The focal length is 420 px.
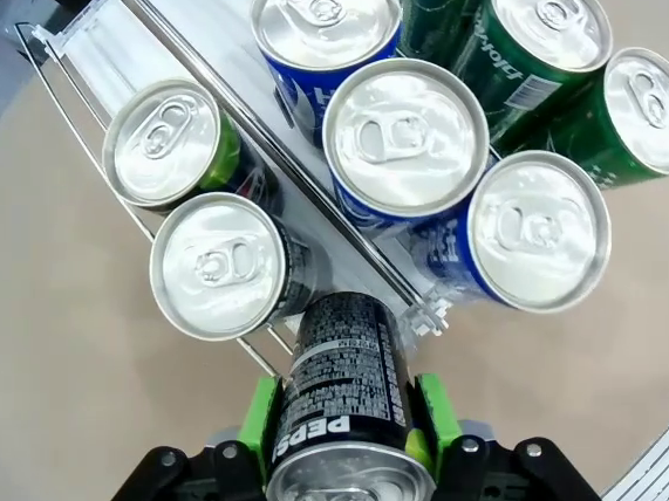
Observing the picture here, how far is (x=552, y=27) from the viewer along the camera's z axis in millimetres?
124

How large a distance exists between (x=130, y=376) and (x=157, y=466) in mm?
204

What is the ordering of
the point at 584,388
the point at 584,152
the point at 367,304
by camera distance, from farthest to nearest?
the point at 584,388 > the point at 367,304 > the point at 584,152

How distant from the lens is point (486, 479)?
3.95 inches

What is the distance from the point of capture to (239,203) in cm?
14.4

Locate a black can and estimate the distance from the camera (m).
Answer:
(339,407), 0.118 m

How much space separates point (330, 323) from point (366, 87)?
96 millimetres

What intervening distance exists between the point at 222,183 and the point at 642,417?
0.347 metres

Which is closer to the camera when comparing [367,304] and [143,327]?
[367,304]

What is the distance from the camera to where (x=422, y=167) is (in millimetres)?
126

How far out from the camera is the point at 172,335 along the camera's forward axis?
27.5 centimetres

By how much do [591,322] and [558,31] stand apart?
0.216 metres

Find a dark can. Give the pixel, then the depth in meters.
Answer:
(218,265), 0.144 meters

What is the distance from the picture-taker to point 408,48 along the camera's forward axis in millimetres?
213

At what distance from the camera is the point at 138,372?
27.6cm

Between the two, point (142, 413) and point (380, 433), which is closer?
point (380, 433)

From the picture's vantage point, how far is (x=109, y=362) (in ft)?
0.910

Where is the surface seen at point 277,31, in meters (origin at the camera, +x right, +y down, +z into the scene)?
(-0.021, -0.077, 0.133)

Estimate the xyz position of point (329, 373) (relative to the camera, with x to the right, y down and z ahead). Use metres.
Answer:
(-0.002, 0.041, 0.136)
